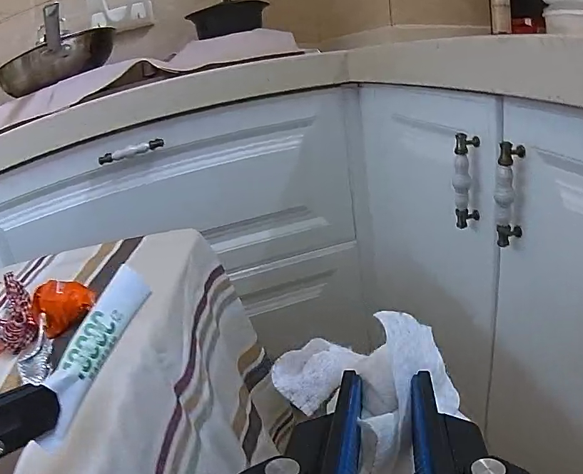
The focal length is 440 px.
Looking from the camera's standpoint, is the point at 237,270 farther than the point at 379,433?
Yes

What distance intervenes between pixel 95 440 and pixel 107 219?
0.600m

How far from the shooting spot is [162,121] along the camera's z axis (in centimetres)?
72.2

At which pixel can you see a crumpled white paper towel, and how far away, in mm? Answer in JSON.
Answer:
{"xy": [387, 359], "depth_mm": 120}

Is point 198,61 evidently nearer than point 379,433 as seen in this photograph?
No

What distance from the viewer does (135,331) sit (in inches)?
12.61

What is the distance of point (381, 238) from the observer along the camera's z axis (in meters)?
0.853

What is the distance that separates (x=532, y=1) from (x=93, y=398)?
0.982m

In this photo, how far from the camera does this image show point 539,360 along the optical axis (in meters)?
0.442

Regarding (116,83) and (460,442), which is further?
(116,83)

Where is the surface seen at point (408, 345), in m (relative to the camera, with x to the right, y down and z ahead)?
(0.034, 0.032, 0.123)

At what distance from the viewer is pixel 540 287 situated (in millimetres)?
421

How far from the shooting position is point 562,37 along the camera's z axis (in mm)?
280

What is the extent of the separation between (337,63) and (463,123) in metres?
0.331

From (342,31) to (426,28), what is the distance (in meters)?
0.308

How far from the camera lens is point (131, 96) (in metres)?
0.682

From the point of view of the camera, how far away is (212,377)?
0.416m

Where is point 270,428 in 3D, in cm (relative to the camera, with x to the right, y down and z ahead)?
(-3.9, 27.0, 59.0)
